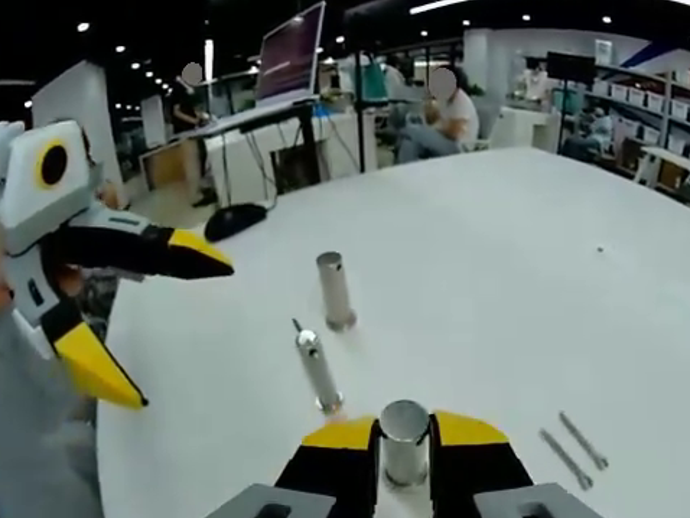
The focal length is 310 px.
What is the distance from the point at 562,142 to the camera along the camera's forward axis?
312.0 centimetres

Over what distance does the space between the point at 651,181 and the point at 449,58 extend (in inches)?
170.87

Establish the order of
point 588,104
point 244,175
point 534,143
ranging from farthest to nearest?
point 588,104
point 534,143
point 244,175

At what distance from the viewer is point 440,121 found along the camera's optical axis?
2.01m

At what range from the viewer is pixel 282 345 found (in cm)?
24.5

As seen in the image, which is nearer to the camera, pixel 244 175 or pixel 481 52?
pixel 244 175

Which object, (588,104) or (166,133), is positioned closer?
(588,104)

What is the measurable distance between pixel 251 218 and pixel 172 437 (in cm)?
35.8

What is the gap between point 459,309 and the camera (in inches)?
9.94

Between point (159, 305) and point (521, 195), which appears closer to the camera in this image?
point (159, 305)

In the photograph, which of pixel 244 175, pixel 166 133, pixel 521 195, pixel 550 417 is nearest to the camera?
pixel 550 417

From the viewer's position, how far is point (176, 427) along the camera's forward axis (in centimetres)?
17.9

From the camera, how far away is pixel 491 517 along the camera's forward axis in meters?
0.04

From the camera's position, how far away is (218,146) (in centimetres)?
193.2

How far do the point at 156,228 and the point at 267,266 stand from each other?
187 mm

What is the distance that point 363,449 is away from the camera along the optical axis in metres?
0.08

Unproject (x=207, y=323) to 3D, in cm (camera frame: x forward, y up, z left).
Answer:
(28.1, -6.2, 14.1)

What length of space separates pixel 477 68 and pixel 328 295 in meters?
6.35

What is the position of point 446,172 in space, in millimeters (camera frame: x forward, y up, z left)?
(618, 191, -214)

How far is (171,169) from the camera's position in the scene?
417.6 centimetres

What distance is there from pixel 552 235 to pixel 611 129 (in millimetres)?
4384

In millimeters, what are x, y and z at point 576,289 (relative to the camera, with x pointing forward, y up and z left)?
(245, -28, -234)

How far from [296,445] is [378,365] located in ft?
0.28
